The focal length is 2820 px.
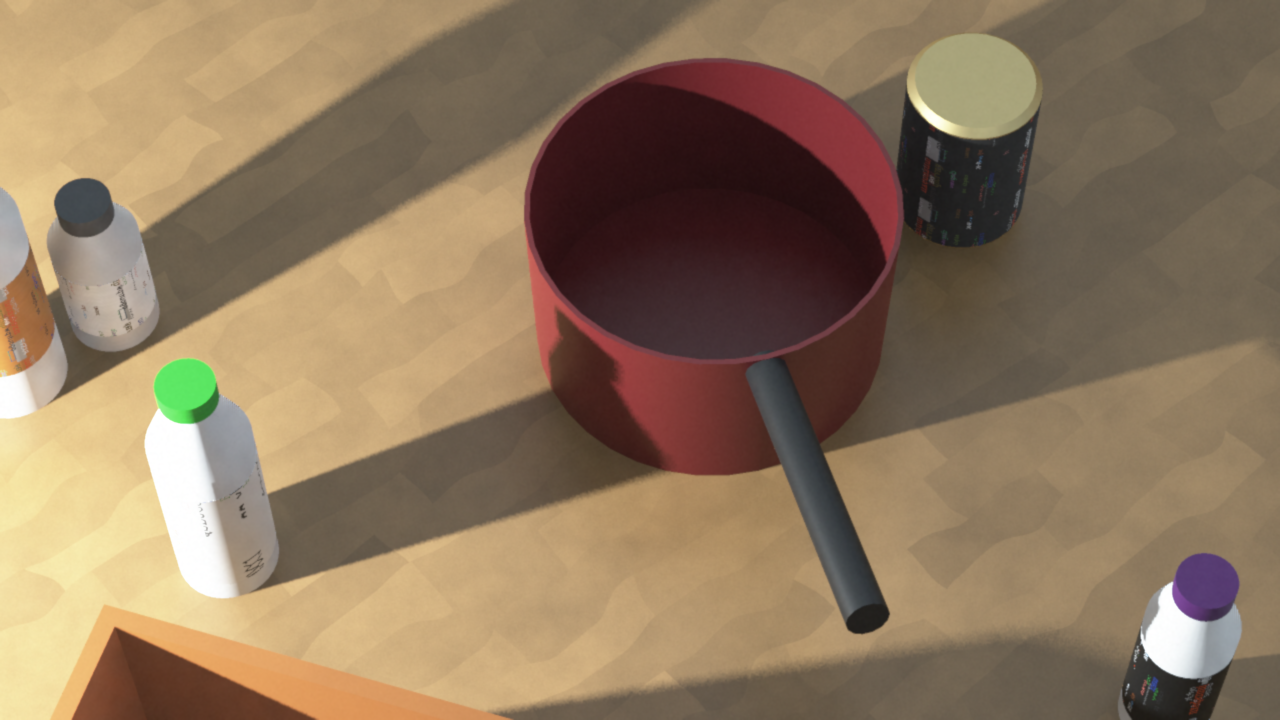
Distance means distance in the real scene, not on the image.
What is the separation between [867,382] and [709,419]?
111 mm

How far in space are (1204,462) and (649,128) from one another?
356 millimetres

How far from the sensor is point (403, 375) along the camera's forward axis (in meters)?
1.562

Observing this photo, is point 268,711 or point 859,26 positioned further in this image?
point 859,26

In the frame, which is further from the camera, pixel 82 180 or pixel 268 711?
pixel 82 180

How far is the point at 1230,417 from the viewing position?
60.79 inches

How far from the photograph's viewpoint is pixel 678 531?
1.507 meters

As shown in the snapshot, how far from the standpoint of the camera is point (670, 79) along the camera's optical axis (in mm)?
1543

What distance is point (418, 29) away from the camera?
169.8 centimetres

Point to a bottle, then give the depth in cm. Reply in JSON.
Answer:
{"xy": [210, 483], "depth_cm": 138.9}

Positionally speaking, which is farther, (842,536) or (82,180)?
(82,180)

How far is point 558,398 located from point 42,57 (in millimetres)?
397

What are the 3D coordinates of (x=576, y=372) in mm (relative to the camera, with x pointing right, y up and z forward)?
(-34, -7, 1496)

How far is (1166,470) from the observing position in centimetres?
152.6

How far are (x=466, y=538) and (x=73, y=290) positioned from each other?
0.253 m

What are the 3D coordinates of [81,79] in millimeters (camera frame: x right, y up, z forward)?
(-333, 167, 1678)

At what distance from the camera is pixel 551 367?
1.533 m

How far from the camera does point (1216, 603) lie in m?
1.326
